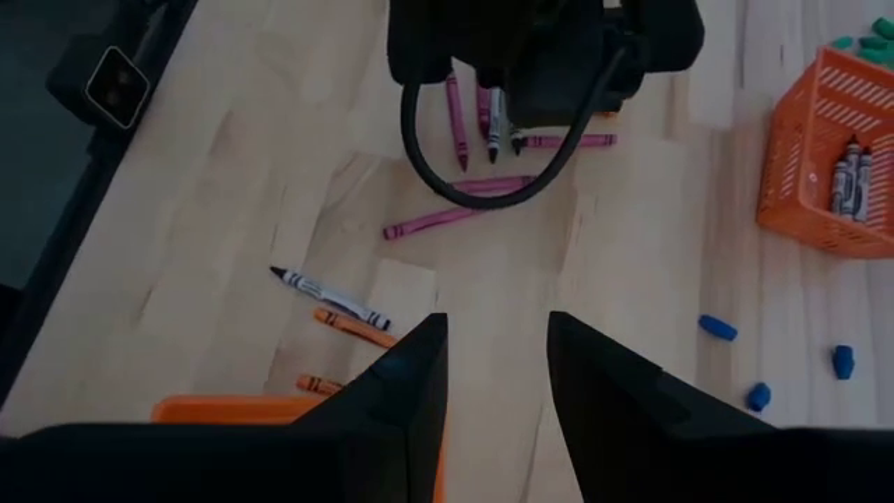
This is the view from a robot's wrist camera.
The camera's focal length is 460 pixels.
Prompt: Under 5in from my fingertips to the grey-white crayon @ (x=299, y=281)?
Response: No.

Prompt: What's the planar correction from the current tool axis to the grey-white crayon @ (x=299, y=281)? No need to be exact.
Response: 11cm to the left; 7cm down.

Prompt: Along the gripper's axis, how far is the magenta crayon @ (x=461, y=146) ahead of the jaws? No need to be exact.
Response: Approx. 27cm.

